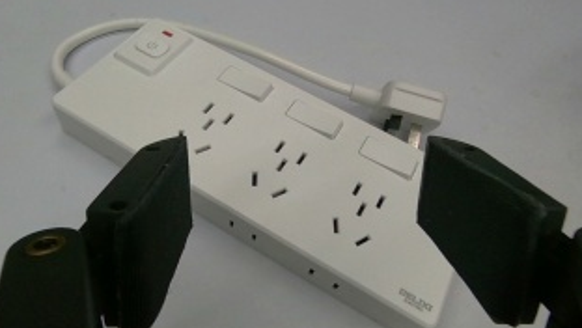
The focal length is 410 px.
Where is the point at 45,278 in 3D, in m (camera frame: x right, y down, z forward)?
(-0.038, 0.018, 0.061)

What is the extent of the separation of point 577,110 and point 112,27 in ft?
1.066

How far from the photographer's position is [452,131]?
0.259 meters

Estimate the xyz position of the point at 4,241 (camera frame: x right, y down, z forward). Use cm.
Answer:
(-13.6, 3.7, 18.8)

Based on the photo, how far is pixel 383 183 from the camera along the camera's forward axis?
20.3 centimetres

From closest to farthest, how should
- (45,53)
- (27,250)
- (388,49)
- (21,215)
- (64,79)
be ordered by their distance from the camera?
(27,250)
(21,215)
(64,79)
(45,53)
(388,49)

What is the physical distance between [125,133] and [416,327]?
6.41 inches

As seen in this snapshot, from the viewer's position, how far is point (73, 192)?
205 millimetres

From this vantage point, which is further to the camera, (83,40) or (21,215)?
(83,40)

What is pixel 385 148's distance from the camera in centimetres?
21.3

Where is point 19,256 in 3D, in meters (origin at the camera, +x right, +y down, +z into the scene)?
(-0.046, 0.016, 0.066)

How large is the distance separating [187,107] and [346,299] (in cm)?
12.5

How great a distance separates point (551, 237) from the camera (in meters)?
0.074

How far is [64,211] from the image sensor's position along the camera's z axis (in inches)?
7.84

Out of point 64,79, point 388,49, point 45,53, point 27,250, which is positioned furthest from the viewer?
point 388,49

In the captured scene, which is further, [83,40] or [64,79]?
[83,40]

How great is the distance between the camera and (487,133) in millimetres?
263

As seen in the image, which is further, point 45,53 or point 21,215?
point 45,53

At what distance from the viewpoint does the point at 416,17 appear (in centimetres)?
31.8

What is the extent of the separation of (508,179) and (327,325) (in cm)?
13.0

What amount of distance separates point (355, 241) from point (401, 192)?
3.7 cm

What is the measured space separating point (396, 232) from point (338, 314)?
47 mm

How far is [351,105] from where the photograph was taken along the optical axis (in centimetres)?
26.0
